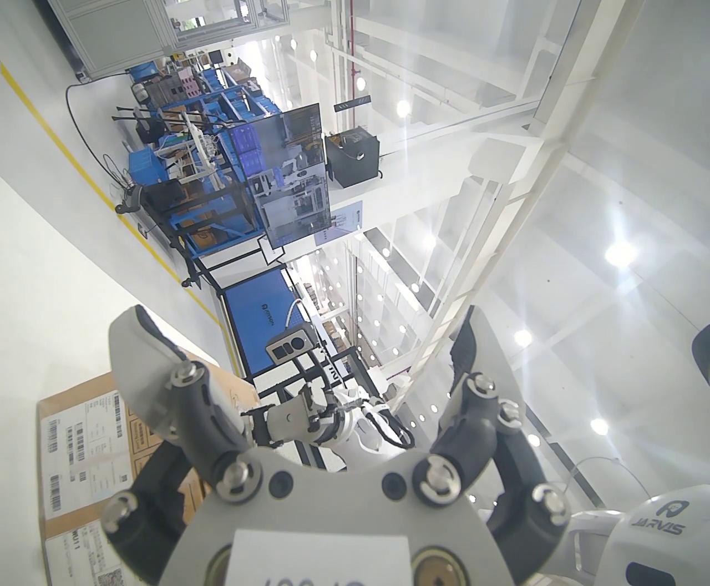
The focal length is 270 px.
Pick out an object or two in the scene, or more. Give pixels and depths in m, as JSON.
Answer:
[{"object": "box", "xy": [84, 444], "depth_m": 0.237}]

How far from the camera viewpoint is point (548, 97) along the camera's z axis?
131.68 inches

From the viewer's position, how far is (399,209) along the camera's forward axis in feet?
14.73

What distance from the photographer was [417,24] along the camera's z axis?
3.69m

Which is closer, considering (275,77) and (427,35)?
(427,35)

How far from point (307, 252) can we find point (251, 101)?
2524 mm

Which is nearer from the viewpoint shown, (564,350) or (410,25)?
(410,25)

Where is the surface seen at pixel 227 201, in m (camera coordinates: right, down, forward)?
(-1.210, -1.040, 2.847)

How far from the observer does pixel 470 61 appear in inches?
140.55

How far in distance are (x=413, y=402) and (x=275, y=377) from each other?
183.58 inches

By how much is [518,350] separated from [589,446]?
183.8 centimetres

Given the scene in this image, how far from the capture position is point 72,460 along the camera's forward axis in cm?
23.0

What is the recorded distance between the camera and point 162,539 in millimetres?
63

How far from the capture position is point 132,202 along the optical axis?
80.14 inches

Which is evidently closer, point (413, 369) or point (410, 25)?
point (410, 25)

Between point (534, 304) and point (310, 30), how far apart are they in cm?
627.4

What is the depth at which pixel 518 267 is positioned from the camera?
15.631ft

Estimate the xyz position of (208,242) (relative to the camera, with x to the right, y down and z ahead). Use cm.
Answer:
(-165.8, -69.7, 334.1)
